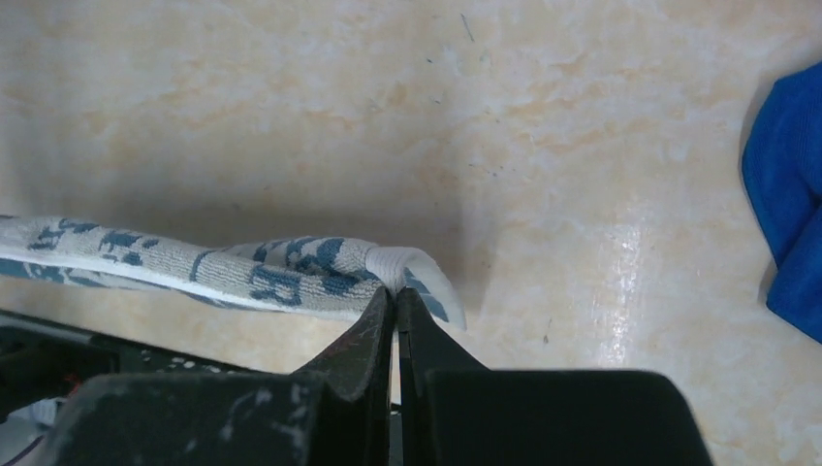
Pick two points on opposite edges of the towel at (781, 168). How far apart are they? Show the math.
Actual span ≈ 15.9 cm
Opposite edges: (781, 79), (781, 316)
Apparent span = 316 - 79 = 237 px
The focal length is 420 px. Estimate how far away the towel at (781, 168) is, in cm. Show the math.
Depth = focal length · actual span / apparent span = 420 · 15.9 / 237 = 28.2 cm
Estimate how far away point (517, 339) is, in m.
0.350
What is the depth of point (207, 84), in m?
0.410
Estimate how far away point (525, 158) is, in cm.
33.3
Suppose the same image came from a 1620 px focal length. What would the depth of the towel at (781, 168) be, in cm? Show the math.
Depth = focal length · actual span / apparent span = 1620 · 15.9 / 237 = 108.7 cm
